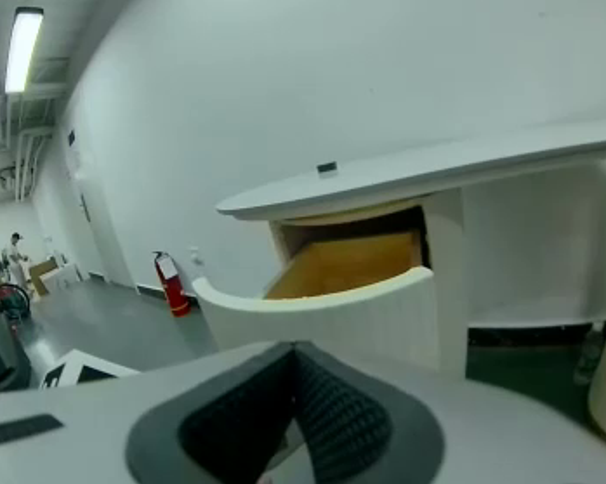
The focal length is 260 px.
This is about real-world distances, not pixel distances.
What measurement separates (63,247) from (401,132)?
19.006 ft

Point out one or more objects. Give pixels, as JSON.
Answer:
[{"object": "open drawer", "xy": [348, 268]}]

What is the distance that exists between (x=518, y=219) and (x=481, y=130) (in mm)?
292

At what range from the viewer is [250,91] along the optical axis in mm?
952

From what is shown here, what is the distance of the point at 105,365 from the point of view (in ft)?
0.401

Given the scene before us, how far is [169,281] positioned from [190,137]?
96.2 centimetres

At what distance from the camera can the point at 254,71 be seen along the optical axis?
912 millimetres

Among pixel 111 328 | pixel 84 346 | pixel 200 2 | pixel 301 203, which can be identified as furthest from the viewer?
pixel 111 328

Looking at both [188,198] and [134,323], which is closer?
[188,198]

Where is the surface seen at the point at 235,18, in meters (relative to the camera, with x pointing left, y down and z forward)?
(0.288, -0.938, 0.848)

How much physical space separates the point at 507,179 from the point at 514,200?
68 mm

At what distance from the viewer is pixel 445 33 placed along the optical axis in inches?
22.63

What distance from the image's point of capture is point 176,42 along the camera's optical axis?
3.403 ft

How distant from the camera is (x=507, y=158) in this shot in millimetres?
228

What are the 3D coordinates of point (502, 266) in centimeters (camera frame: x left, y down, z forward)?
(-65.1, 9.6, 74.8)

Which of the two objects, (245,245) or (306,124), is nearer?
(306,124)

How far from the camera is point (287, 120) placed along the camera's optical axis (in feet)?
3.059

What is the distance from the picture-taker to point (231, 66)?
0.947 m
